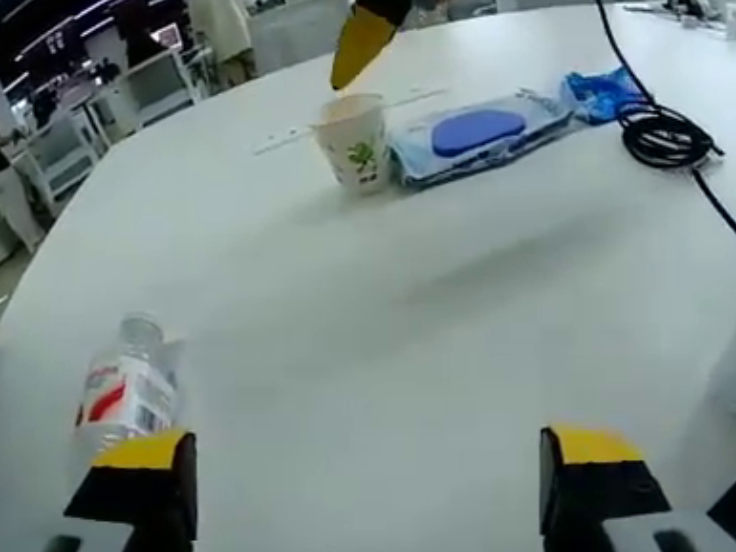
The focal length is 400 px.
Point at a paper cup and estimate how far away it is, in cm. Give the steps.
Pixel: (352, 142)
Opposite edges: (322, 148), (386, 140)
Apparent span = √((386 - 322)² + (148 - 140)²) = 64 px
Physical span ≈ 5.8 cm
Depth = focal length × physical span / apparent span = 400 × 5.8 / 64 = 36.2 cm
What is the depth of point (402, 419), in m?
0.199
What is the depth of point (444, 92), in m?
0.553
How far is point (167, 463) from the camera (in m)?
0.083
